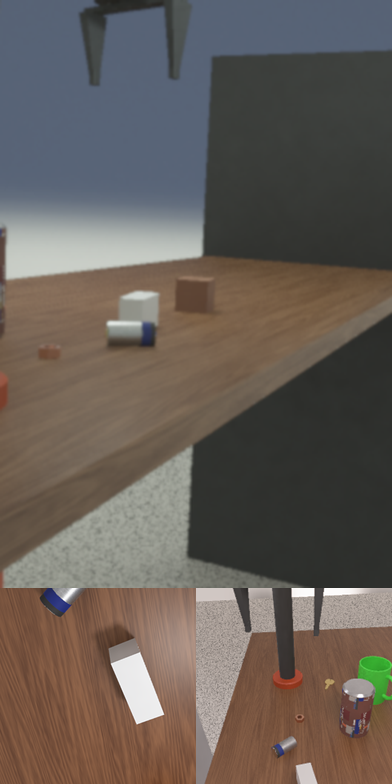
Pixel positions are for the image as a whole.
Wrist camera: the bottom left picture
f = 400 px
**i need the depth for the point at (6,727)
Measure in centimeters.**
43.0 cm.

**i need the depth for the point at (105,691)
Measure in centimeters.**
41.6 cm.

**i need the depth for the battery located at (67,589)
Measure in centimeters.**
34.4 cm.

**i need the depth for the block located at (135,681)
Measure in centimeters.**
36.7 cm.

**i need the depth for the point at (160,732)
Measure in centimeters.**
43.9 cm.

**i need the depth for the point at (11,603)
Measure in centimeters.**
37.3 cm.

